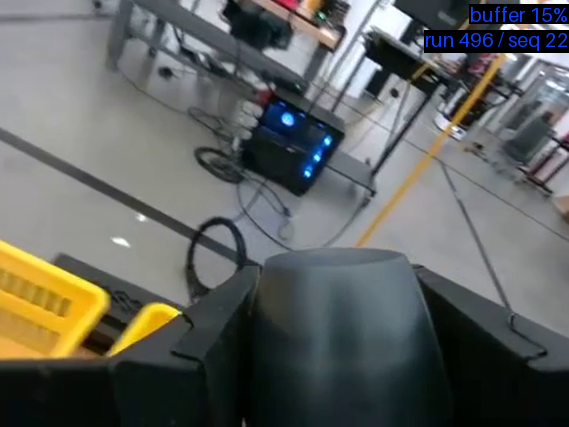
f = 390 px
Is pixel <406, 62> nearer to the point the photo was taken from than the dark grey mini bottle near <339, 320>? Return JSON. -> {"value": false}
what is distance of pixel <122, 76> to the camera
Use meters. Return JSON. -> {"value_m": 2.42}
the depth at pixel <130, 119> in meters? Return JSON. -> {"value_m": 2.09}
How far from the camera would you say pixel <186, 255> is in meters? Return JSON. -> {"value_m": 1.51}
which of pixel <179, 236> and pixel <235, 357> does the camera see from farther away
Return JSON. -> {"value": "pixel <179, 236>"}
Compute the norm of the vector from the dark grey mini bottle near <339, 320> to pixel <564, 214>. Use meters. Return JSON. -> {"value_m": 6.23}
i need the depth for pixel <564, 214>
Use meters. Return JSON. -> {"value_m": 5.03}
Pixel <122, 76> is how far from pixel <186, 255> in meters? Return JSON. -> {"value_m": 1.51}
